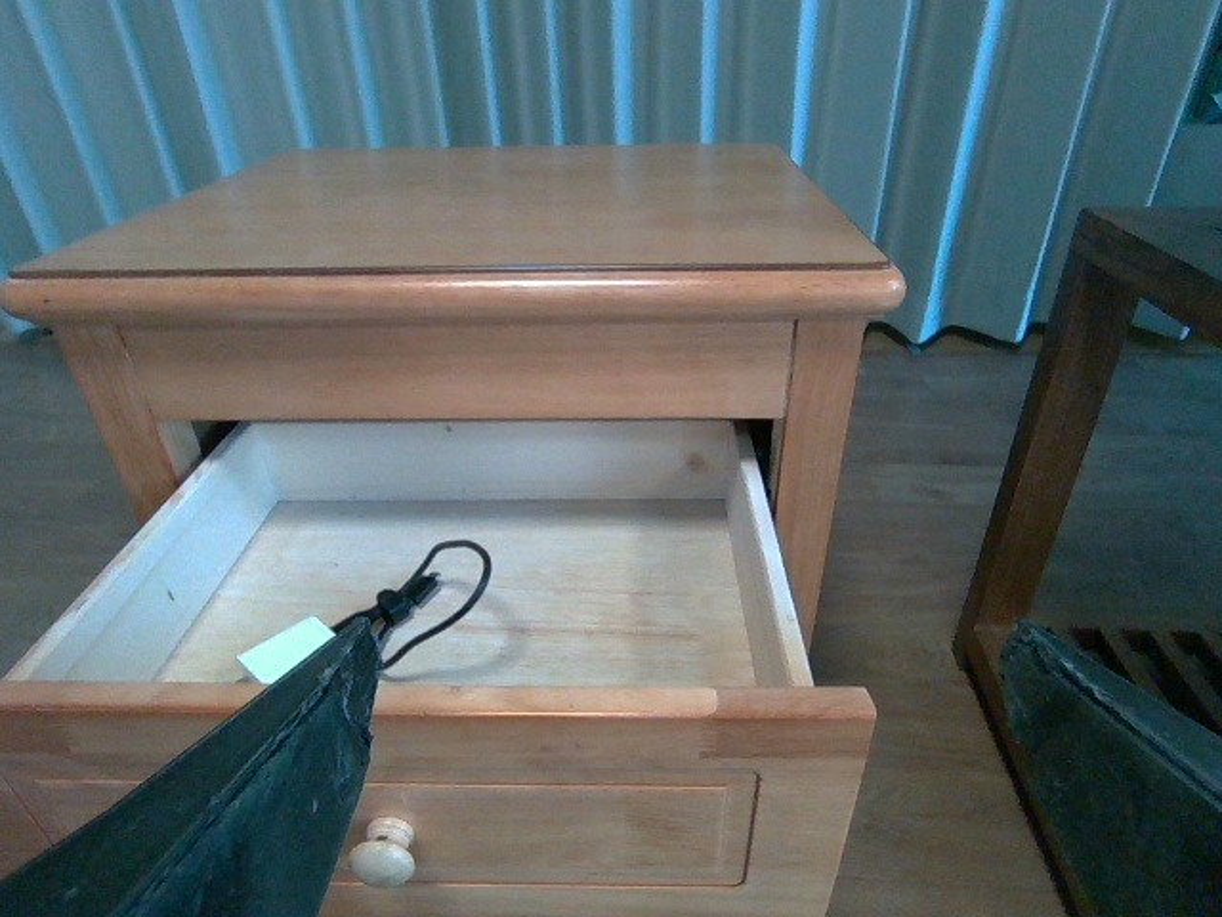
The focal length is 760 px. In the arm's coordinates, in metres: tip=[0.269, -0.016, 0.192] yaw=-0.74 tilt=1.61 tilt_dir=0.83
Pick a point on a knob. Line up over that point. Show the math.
Knob: pixel (382, 856)
Going straight down, the gripper lands: below the picture
Error right in the picture ≈ -0.103 m
Error up in the picture ≈ 0.108 m
Picture right, in the arm's axes = (cos(yaw), sin(yaw)) = (cos(-0.74), sin(-0.74)) = (0.738, -0.674)
Picture up, in the arm's axes = (-sin(yaw), cos(yaw)) = (0.674, 0.738)
Move = error right · picture right + error up · picture up = -0.103 · (0.738, -0.674) + 0.108 · (0.674, 0.738) = (-0.003, 0.149) m
Goal = tip + move = (0.269, -0.016) + (-0.003, 0.149) = (0.266, 0.133) m
Length of the move = √((-0.003)² + 0.149²) = 0.149 m
Lined up already (within 0.02 m)? 0.149 ≥ 0.02, so no
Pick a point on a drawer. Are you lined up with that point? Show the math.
Drawer: pixel (766, 553)
Going straight down, the gripper lands: below the picture
Error right in the picture ≈ 0.067 m
Error up in the picture ≈ 0.254 m
Picture right, in the arm's axes = (cos(yaw), sin(yaw)) = (cos(-0.74), sin(-0.74)) = (0.738, -0.674)
Picture up, in the arm's axes = (-sin(yaw), cos(yaw)) = (0.674, 0.738)
Move = error right · picture right + error up · picture up = 0.067 · (0.738, -0.674) + 0.254 · (0.674, 0.738) = (0.221, 0.142) m
Goal = tip + move = (0.269, -0.016) + (0.221, 0.142) = (0.490, 0.126) m
Length of the move = √(0.221² + 0.142²) = 0.263 m
Lined up (within 0.02 m)? 0.263 ≥ 0.02, so no
